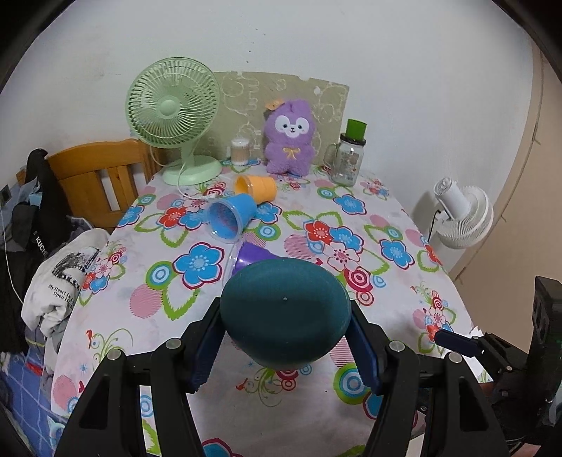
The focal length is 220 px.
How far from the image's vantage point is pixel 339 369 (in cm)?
22.8

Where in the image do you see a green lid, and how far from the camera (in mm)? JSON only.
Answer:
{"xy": [356, 129], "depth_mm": 477}

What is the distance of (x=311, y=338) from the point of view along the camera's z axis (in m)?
0.084

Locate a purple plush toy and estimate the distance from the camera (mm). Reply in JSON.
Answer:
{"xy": [288, 139], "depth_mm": 524}

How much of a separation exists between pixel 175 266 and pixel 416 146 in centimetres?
85.2

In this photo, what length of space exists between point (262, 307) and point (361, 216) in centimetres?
44.4

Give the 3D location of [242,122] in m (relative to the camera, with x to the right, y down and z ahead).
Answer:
(-0.121, -0.368, 0.566)

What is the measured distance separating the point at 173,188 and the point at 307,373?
1.651ft

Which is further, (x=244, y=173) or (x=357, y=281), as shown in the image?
(x=244, y=173)

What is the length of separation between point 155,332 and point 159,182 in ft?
1.413

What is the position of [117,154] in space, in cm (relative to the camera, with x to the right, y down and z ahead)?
(-55.3, -30.1, 51.4)

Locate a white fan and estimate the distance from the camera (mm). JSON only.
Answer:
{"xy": [463, 218], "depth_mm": 607}

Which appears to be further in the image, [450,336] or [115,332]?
[115,332]

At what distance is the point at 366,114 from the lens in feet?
1.856

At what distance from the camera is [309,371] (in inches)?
8.90

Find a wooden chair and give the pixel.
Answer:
(102,175)

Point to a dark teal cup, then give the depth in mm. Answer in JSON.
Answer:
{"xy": [285, 309], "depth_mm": 90}

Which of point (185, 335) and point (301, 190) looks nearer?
point (185, 335)

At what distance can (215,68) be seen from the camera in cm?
43.4

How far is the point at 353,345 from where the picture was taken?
94 mm

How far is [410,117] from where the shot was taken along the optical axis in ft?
1.841

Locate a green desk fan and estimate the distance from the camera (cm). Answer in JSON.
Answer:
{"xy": [175, 116], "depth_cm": 34.6}

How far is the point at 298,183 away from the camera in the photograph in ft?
1.824
